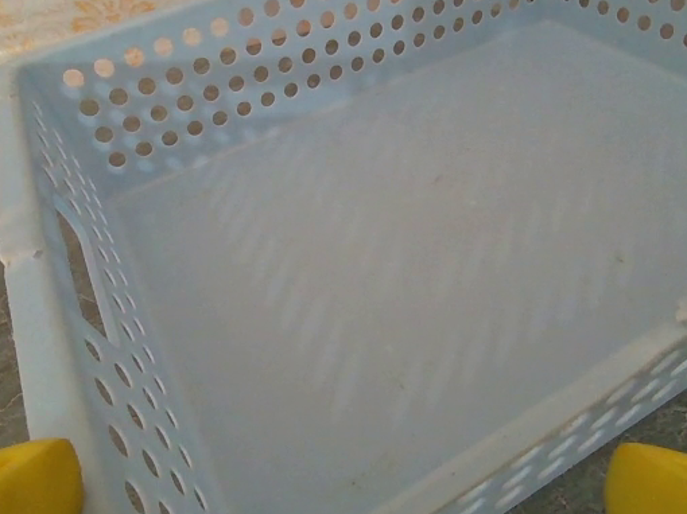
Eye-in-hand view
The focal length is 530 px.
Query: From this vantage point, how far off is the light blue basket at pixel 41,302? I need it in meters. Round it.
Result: 0.13
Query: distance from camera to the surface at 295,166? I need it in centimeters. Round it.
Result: 28
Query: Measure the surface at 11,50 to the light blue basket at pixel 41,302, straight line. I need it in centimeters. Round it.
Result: 34
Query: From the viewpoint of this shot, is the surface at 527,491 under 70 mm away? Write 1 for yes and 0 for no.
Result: 0
